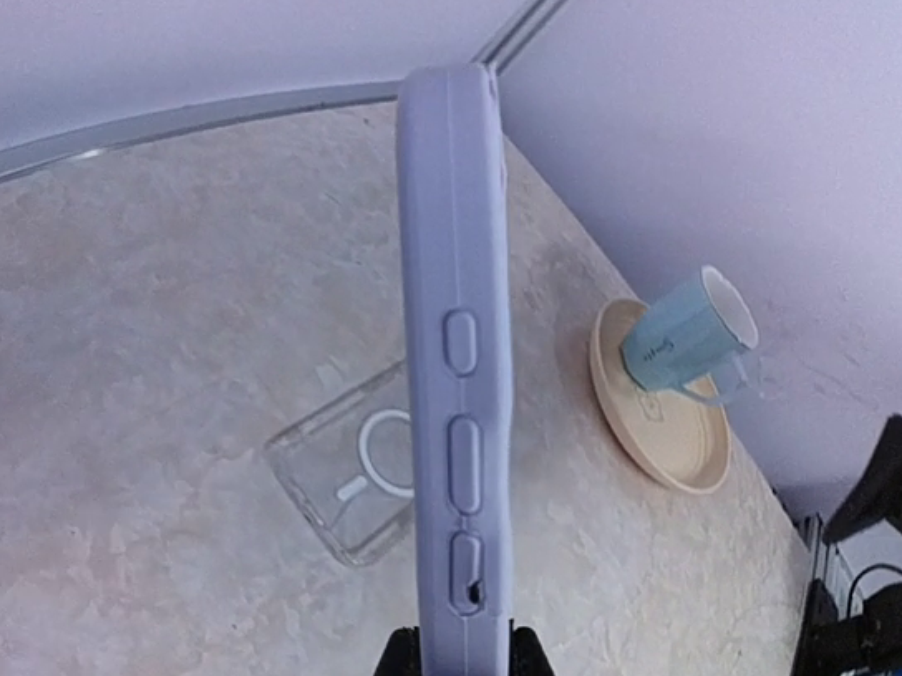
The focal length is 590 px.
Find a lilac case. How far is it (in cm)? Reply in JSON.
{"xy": [448, 133], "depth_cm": 5.9}
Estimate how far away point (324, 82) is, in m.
0.501
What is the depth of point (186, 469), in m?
0.261
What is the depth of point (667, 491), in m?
0.486
